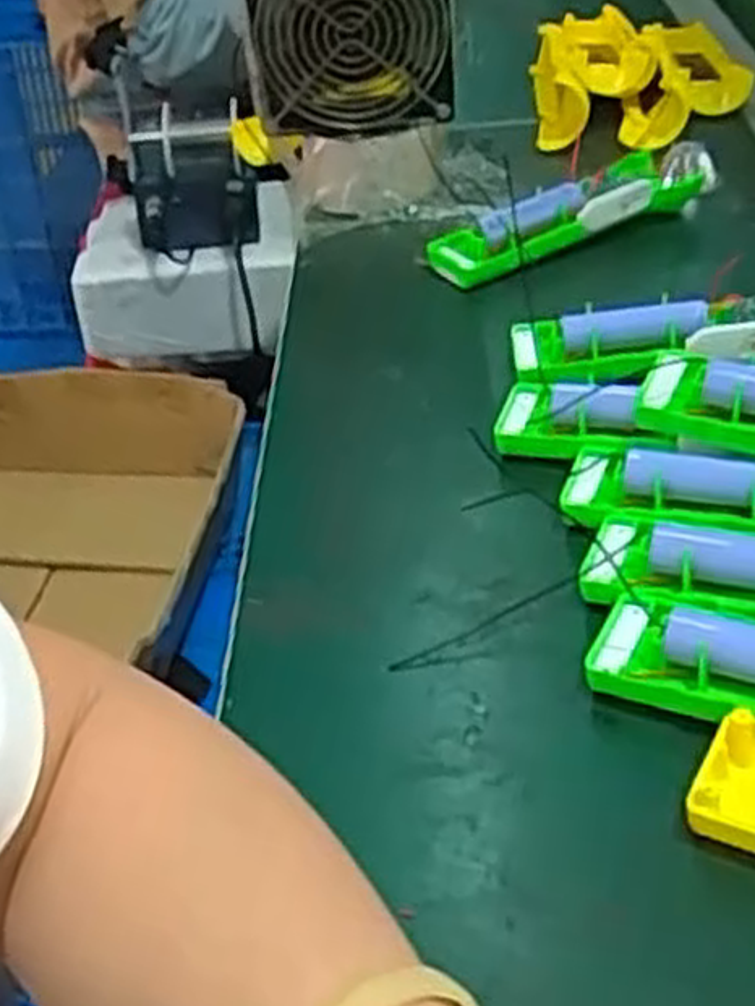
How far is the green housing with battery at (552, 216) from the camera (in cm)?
70.8
